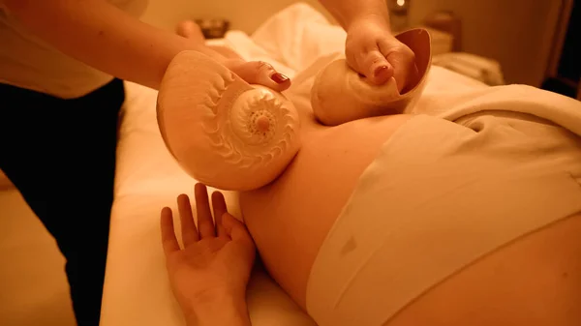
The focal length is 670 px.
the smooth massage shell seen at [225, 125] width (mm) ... 175
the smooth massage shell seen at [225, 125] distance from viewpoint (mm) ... 783
